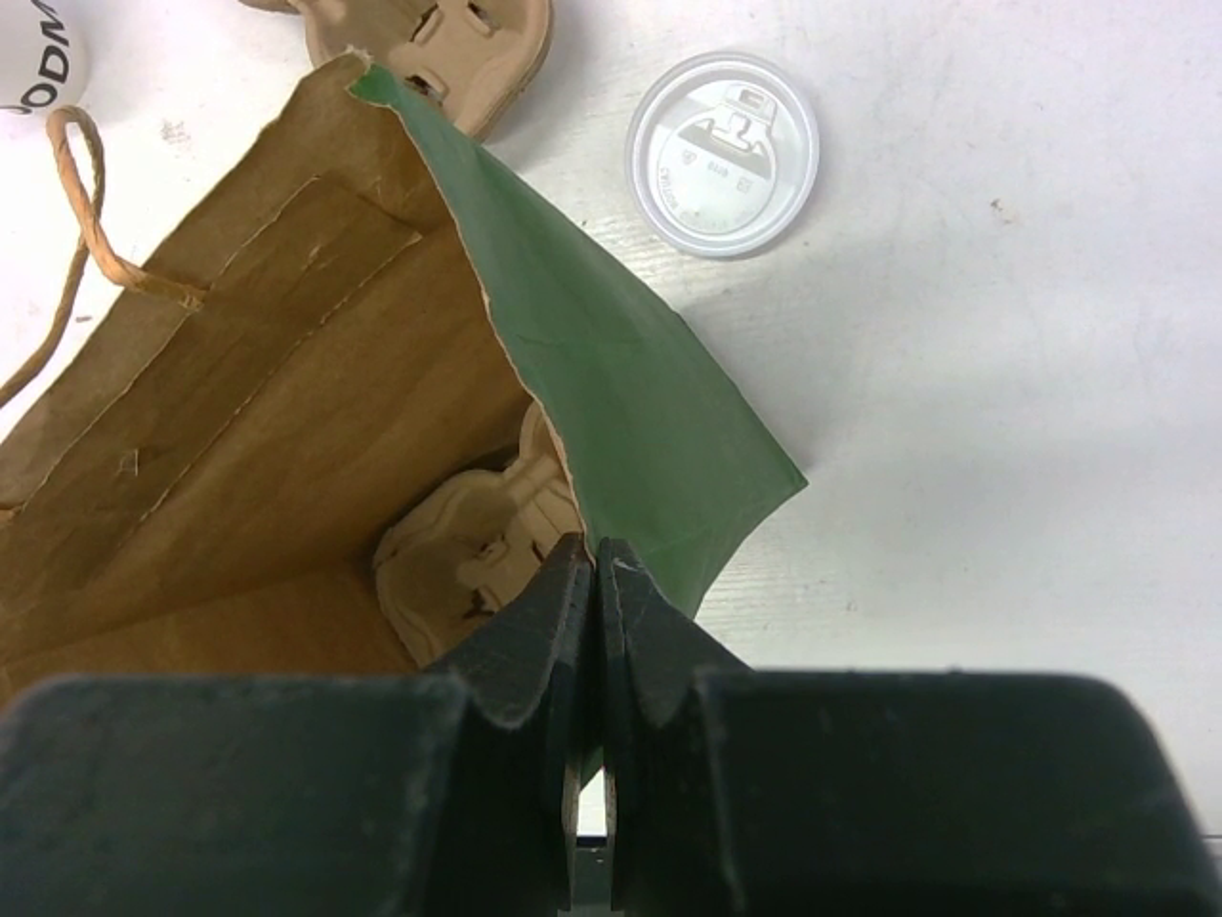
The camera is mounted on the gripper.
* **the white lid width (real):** 3.7 inches
